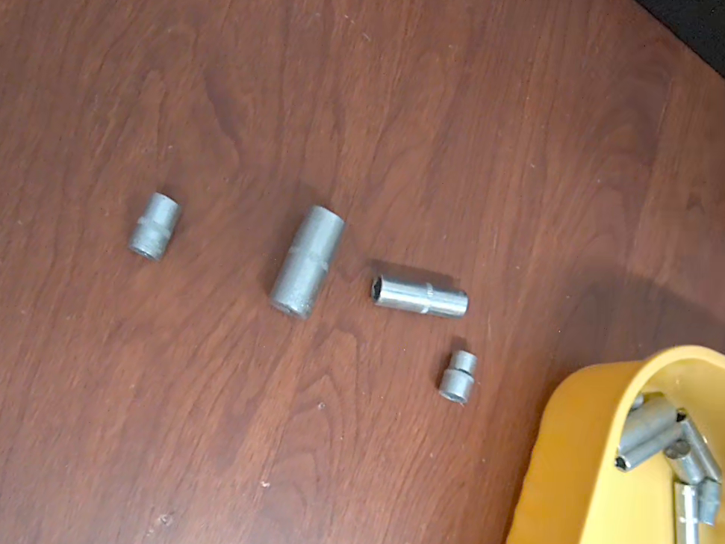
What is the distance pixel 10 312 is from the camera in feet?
0.662

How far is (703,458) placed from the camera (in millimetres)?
299

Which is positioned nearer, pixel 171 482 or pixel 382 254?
pixel 171 482

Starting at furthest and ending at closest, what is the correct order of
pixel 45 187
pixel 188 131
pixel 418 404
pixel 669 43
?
pixel 669 43, pixel 418 404, pixel 188 131, pixel 45 187

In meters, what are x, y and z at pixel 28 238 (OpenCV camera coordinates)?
(-0.136, -0.012, 0.207)

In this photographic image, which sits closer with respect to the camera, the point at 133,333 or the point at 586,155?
the point at 133,333

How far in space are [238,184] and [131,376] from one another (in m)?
0.093

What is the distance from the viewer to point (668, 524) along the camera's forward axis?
29.6 centimetres

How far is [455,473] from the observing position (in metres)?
0.256

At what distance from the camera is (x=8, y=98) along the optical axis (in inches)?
8.35

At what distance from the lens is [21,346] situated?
7.93 inches

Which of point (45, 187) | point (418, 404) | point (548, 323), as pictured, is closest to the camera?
point (45, 187)

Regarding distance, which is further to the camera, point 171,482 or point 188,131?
point 188,131

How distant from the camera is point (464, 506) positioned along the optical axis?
25.6 centimetres

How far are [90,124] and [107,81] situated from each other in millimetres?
19

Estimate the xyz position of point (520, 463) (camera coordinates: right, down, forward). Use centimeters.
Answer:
(8.8, 10.1, 27.0)

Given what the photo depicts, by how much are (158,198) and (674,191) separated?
305 mm

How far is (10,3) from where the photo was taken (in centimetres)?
21.7

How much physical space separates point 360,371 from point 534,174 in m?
0.146

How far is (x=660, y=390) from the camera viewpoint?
29.3 centimetres

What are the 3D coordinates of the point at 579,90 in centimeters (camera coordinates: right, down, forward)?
(12.7, -9.8, 30.8)

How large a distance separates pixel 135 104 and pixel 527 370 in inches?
9.08

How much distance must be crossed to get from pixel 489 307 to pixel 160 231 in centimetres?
16.9
